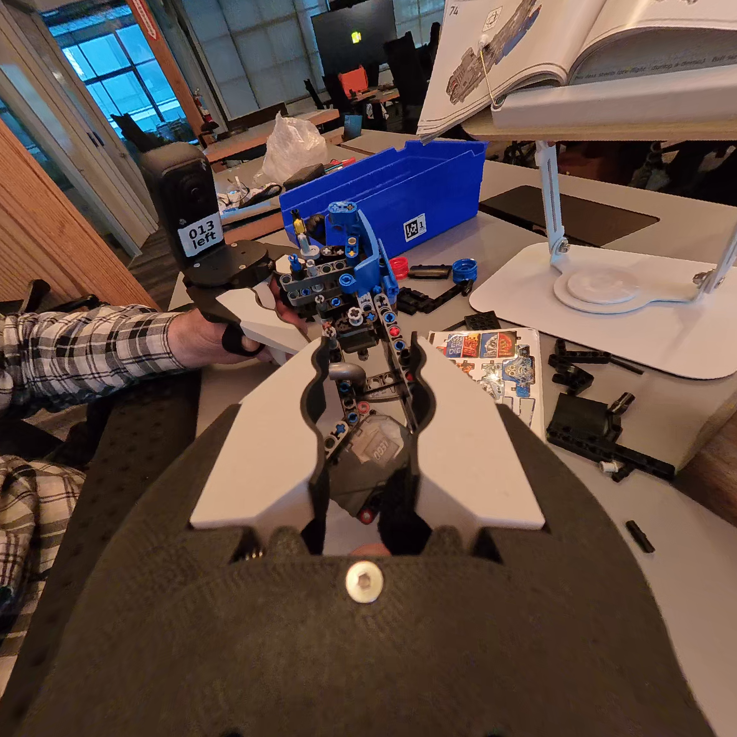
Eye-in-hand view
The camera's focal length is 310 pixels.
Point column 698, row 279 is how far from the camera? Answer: Judging by eye, point column 698, row 279 is 27.1 cm from the camera.
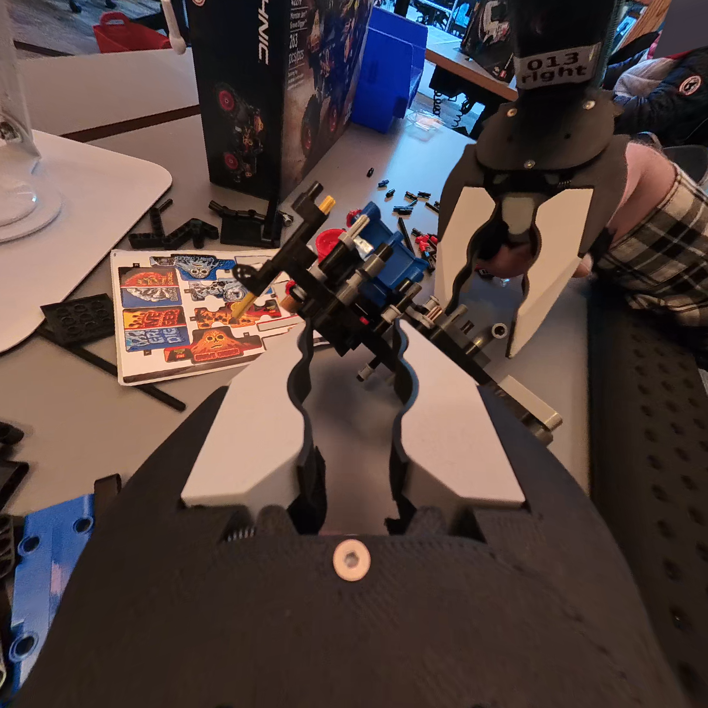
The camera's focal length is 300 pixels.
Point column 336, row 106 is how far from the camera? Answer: Judging by eye, point column 336, row 106 is 34.9 cm from the camera.
